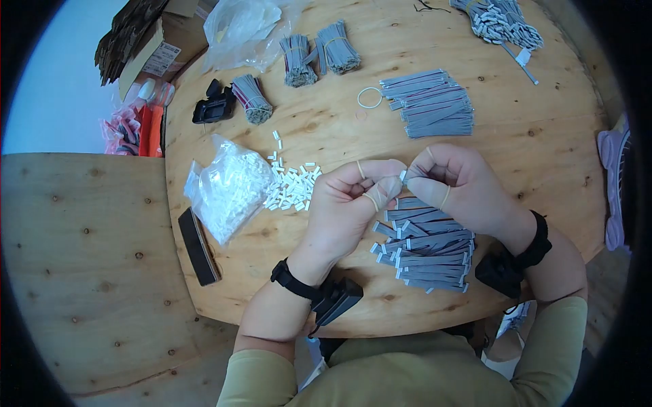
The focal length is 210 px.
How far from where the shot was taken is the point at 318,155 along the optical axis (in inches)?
10.96

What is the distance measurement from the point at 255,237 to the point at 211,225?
7.9 centimetres

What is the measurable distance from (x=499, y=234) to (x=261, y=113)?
1.095 feet

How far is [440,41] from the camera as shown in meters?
0.200

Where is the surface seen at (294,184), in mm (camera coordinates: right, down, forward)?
(-33, -19, 286)

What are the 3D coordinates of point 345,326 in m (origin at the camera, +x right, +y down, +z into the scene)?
(0.040, 0.191, 0.266)

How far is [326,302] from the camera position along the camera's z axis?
21.4cm

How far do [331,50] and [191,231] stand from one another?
414mm

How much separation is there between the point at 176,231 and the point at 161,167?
0.183 m

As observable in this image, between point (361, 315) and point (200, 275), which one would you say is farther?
point (200, 275)

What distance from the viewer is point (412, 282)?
0.225m

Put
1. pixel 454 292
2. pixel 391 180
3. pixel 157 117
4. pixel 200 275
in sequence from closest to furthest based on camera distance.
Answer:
pixel 391 180 < pixel 454 292 < pixel 200 275 < pixel 157 117

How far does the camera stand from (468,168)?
0.449ft

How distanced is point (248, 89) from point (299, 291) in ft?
0.979

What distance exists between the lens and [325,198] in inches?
7.58

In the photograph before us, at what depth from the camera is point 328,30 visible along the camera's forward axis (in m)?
0.230

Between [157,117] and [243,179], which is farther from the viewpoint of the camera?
[157,117]

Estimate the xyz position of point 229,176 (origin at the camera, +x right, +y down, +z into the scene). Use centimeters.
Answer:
(-12.8, -3.1, 28.0)

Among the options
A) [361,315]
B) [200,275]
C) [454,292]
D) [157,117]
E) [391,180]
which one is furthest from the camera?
[157,117]

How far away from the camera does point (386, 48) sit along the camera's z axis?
23.4 centimetres

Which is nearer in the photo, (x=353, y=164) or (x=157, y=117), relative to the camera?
(x=353, y=164)

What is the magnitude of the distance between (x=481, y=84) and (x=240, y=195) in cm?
37.7

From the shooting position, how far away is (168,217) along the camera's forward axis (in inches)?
17.40
